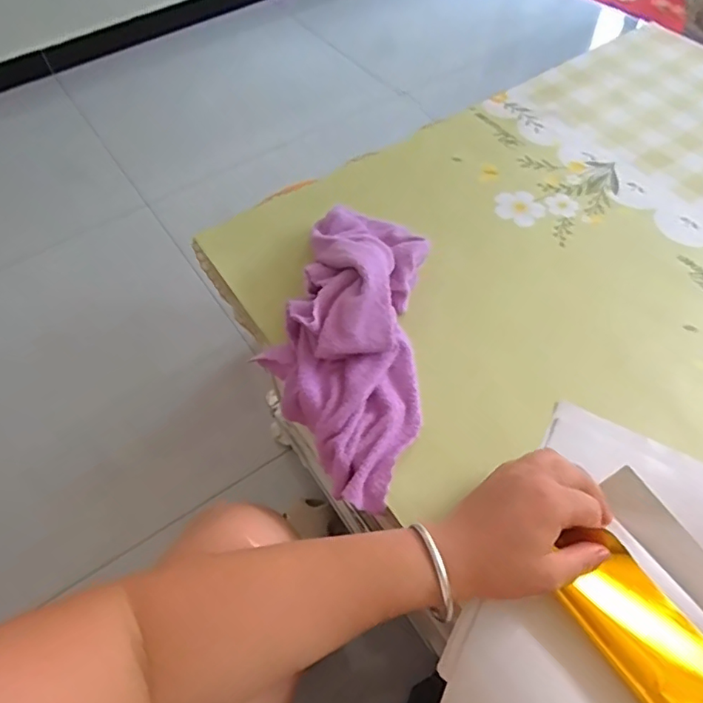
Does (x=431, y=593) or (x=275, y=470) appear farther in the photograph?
(x=275, y=470)

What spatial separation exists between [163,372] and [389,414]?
0.76m

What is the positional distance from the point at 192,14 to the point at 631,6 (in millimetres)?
1602

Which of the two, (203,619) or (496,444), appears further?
(496,444)

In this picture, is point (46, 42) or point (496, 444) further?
point (46, 42)

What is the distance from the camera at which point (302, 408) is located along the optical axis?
19.61 inches

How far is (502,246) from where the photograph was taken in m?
0.60

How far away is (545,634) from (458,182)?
48.3cm

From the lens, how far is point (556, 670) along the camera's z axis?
37.1cm

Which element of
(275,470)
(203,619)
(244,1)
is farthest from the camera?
(244,1)

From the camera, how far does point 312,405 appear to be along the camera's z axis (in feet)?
1.61

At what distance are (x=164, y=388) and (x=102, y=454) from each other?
217mm

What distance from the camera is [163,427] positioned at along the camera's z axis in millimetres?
1219

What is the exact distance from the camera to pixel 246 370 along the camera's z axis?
1.25 m

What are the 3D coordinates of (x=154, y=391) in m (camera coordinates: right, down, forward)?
(-0.403, 0.081, 1.132)

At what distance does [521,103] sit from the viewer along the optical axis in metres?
0.75

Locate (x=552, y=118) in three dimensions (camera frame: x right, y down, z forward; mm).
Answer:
(264, -306, 728)

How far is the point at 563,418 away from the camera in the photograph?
0.47 meters

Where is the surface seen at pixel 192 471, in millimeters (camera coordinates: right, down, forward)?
(-387, 294, 1352)

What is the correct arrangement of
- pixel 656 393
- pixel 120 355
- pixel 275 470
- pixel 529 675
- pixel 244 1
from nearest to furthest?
pixel 529 675 → pixel 656 393 → pixel 275 470 → pixel 120 355 → pixel 244 1

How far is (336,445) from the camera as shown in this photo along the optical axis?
0.46 metres

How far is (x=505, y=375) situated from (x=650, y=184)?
313mm

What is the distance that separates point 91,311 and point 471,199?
0.74 meters
